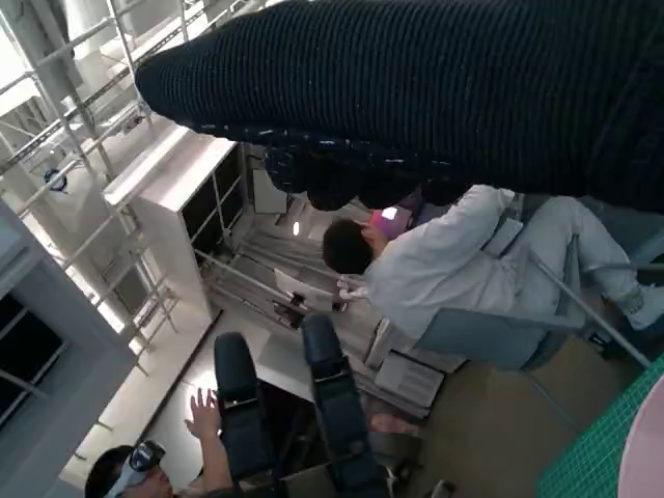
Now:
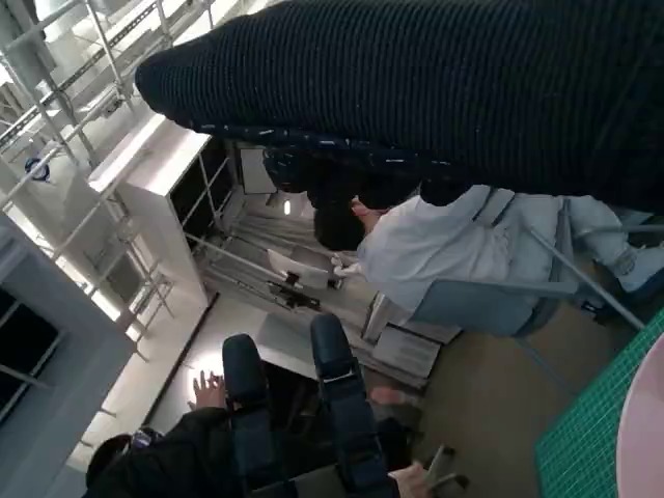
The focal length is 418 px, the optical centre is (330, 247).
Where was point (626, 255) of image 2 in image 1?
[634, 293]
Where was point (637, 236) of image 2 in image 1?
[646, 274]
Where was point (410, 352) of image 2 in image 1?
[412, 380]
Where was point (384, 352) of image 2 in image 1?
[386, 378]
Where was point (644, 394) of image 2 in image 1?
[647, 433]
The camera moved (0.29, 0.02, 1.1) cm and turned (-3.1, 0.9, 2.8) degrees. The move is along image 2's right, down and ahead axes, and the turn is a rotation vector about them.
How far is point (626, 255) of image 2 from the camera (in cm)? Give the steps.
In image 1: (634, 293)
Lens distortion: small
Corrected for the turn = (634, 293) rotated by (3.1, -0.9, -2.8) degrees = (624, 255)
Shift in x = 624 - 626 = -2 px, too small to triangulate
Estimated depth ~ 134.7 cm
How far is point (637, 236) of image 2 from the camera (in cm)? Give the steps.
In image 1: (646, 274)
Lens distortion: small
Corrected for the turn = (646, 274) rotated by (3.1, -0.9, -2.8) degrees = (636, 236)
Shift in x = 636 - 637 = -1 px, too small to triangulate
Estimated depth ~ 142.3 cm
